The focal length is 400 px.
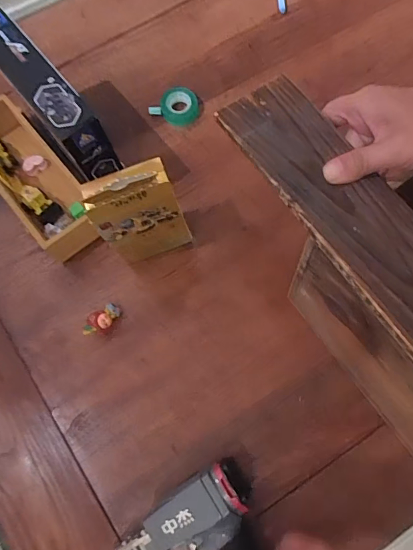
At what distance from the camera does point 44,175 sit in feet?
1.99

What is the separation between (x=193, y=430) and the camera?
46.7cm

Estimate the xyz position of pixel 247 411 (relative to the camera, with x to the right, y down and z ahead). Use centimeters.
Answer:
(5.0, 16.7, 46.7)

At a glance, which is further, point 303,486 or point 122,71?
point 122,71

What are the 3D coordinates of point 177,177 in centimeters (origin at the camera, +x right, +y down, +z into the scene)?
(-3.7, -13.1, 58.6)

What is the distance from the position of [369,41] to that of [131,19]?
362mm

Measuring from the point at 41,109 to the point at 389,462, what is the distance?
551 mm

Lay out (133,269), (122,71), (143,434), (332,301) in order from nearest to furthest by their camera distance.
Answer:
(332,301), (143,434), (133,269), (122,71)

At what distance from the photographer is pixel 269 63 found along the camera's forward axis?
0.65 m

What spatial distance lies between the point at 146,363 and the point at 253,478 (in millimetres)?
190

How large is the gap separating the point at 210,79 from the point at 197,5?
141 mm

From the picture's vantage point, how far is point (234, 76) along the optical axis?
64.1cm

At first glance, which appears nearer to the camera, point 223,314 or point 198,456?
point 198,456

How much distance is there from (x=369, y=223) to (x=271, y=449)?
0.926 feet

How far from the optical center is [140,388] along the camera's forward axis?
1.615 ft

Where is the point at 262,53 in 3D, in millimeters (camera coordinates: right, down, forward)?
(90, -333, 653)

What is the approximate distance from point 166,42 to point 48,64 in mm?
249

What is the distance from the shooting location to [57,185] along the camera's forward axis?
1.970 ft

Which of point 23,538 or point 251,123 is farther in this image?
point 23,538

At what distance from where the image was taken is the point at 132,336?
518 mm

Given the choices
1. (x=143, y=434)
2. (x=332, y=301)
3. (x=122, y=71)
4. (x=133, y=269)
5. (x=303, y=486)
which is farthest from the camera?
(x=122, y=71)

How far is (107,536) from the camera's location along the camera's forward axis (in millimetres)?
438

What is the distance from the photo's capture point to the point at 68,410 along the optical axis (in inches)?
19.30
